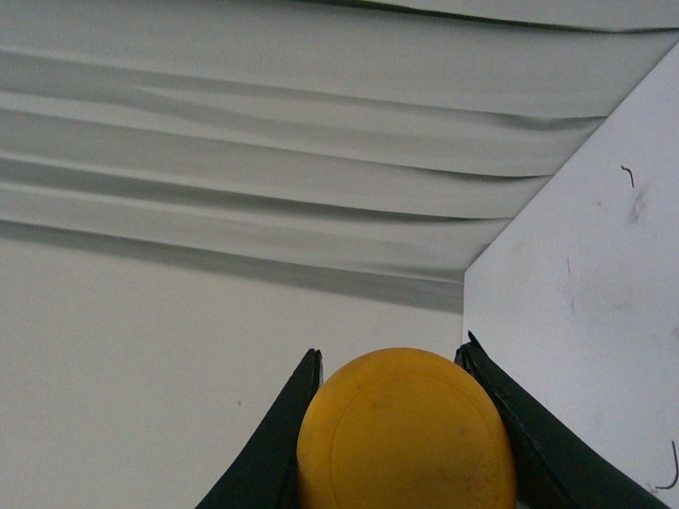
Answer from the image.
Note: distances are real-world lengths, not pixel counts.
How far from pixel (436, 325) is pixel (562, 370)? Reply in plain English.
In the real scene, pixel (562, 370) and pixel (436, 325) are separated by 0.402 m, point to point.
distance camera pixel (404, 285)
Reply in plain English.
Measured from the camera, pixel (404, 285) is 0.907 m away.
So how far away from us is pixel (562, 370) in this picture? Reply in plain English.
In this image, the depth of pixel (562, 370) is roughly 0.488 m.
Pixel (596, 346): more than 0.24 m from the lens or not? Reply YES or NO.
YES
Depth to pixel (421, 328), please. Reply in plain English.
Pixel (421, 328) sits 0.881 m from the camera.
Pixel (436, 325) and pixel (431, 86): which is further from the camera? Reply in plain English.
Of pixel (436, 325) and pixel (431, 86), the one sitting further away is pixel (436, 325).
